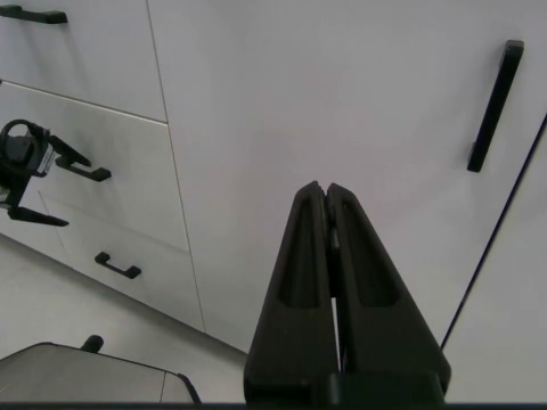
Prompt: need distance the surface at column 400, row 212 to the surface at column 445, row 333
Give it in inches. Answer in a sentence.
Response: distance from the surface at column 400, row 212 to the surface at column 445, row 333 is roughly 6.6 inches

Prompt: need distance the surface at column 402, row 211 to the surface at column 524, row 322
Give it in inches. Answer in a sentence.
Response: distance from the surface at column 402, row 211 to the surface at column 524, row 322 is roughly 6.5 inches

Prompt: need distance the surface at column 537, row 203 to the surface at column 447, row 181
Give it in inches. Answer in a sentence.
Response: distance from the surface at column 537, row 203 to the surface at column 447, row 181 is roughly 2.8 inches

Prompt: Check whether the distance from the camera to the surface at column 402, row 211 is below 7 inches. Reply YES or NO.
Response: NO.

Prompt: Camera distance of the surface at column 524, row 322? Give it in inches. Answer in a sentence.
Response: The estimated depth of the surface at column 524, row 322 from the camera is 13.8 inches.

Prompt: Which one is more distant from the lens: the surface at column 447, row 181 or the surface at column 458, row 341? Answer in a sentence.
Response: Of the two, the surface at column 447, row 181 and the surface at column 458, row 341, the farther is the surface at column 458, row 341.

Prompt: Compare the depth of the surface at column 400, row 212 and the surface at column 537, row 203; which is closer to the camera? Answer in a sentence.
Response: Between the surface at column 400, row 212 and the surface at column 537, row 203, the one more in the foreground is the surface at column 537, row 203.

